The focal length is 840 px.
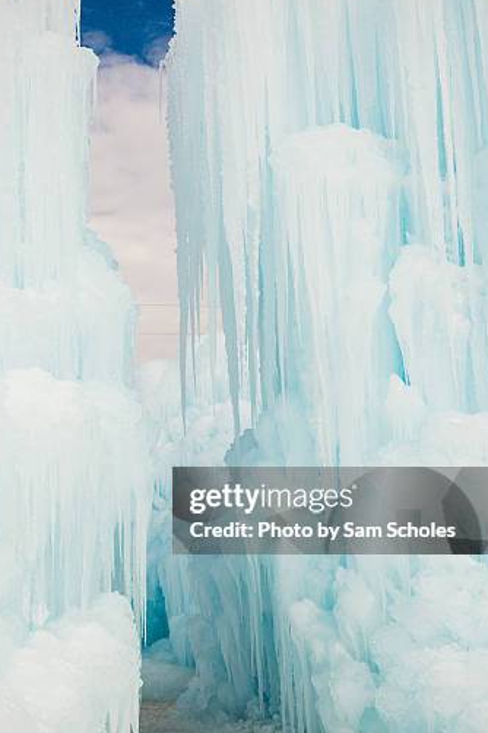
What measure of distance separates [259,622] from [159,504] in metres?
4.86

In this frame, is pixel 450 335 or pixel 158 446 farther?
pixel 158 446

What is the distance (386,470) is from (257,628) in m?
2.64

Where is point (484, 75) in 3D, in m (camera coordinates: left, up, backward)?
(-1.79, 2.16, -6.23)

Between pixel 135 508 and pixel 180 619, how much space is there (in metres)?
5.67

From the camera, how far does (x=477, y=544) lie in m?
5.79

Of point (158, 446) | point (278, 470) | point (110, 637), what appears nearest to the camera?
point (110, 637)

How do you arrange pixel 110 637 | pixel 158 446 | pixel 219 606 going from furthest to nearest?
pixel 158 446, pixel 219 606, pixel 110 637

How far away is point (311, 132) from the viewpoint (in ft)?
22.0

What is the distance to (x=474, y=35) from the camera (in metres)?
6.27

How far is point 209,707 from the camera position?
28.0ft

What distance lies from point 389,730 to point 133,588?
7.92ft

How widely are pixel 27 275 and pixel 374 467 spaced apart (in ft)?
9.53

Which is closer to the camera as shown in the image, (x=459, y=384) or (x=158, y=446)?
(x=459, y=384)

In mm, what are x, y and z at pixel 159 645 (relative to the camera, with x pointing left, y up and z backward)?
(1207, -4009, -12083)

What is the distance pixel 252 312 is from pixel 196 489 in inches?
104

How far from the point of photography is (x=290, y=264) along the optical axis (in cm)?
686

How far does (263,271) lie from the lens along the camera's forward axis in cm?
719

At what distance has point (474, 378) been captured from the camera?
20.5ft

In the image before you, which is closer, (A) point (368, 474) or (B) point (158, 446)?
(A) point (368, 474)

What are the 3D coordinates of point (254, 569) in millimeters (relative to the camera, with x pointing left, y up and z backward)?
(-101, -1869, -7738)

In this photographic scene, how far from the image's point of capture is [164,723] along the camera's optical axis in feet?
27.1

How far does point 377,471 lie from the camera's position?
611 cm
